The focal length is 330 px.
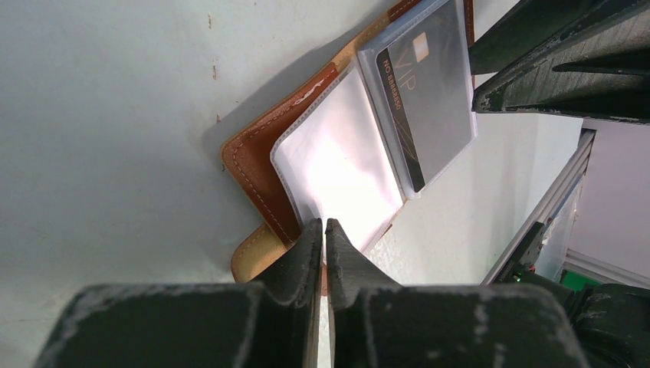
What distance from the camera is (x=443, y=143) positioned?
0.608 ft

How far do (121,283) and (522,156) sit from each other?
35.2 centimetres

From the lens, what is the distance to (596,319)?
31.9 centimetres

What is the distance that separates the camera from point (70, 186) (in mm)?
89

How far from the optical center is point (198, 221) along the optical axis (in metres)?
0.118

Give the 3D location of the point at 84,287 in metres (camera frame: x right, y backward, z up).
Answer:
(-0.073, -0.099, -0.031)

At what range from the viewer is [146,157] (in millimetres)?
100

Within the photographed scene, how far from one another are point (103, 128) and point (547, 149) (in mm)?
436

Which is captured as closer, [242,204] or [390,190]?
[242,204]

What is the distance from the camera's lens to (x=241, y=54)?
0.362 feet

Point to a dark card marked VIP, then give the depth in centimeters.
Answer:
(429, 92), 16.3 centimeters

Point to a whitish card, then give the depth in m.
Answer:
[345, 154], 0.148 m

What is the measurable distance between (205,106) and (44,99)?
0.134 ft

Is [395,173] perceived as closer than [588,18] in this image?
No

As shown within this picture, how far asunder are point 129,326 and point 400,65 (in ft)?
0.466

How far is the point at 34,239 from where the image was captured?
87mm

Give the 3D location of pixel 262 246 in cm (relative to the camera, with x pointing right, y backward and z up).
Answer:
(-2.7, -13.6, -2.5)

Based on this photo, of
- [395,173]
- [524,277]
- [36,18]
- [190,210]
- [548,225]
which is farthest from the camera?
[548,225]

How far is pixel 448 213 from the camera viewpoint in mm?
255
